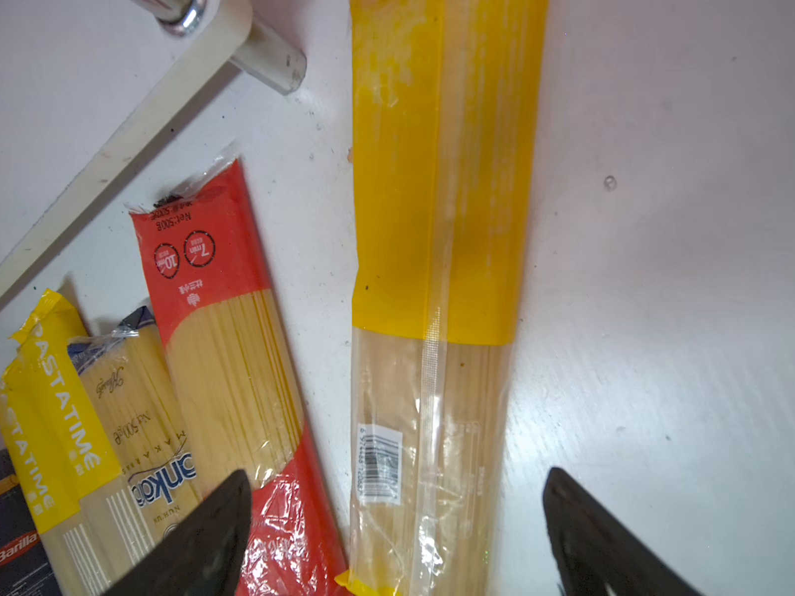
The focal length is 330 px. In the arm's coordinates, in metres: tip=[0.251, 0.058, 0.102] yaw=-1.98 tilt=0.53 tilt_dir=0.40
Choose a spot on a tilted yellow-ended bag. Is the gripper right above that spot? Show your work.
Tilted yellow-ended bag: at (439, 259)
Spot straight below the gripper: (441, 399)
Gap right in the picture ≈ -0.002 m
Gap up in the picture ≈ 0.060 m
Picture right, in the arm's axes = (cos(yaw), sin(yaw)) = (cos(-1.98), sin(-1.98)) = (-0.398, -0.917)
Picture up, in the arm's axes = (-sin(yaw), cos(yaw)) = (0.917, -0.398)
Move = gap right · picture right + gap up · picture up = -0.002 · (-0.398, -0.917) + 0.060 · (0.917, -0.398) = (0.056, -0.022) m
Goal = tip + move = (0.251, 0.058) + (0.056, -0.022) = (0.307, 0.036) m
Distance to move = √(0.056² + (-0.022)²) = 0.060 m
Lined up (within 0.02 m)? 0.060 ≥ 0.02, so no
